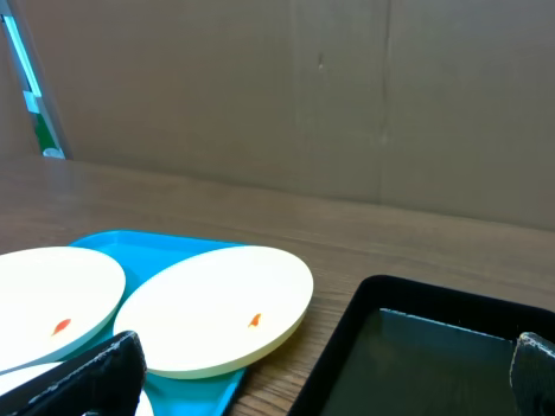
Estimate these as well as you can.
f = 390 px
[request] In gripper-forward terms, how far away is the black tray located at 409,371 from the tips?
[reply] 0.162 metres
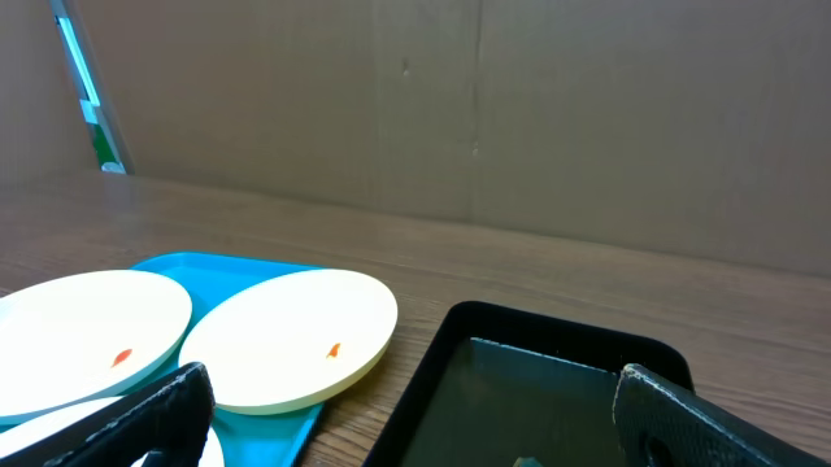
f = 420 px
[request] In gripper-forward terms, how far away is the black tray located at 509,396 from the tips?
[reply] 0.173 metres
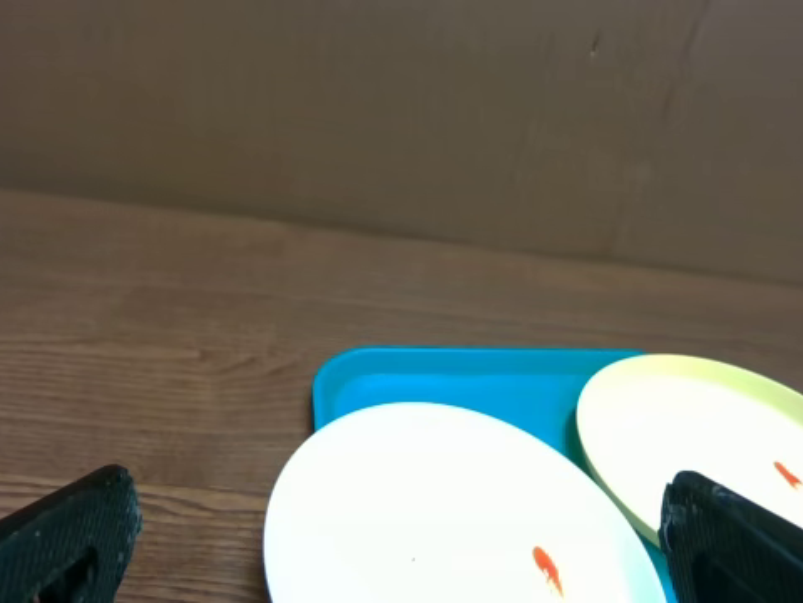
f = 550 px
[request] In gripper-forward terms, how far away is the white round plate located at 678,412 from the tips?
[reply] 0.234 metres
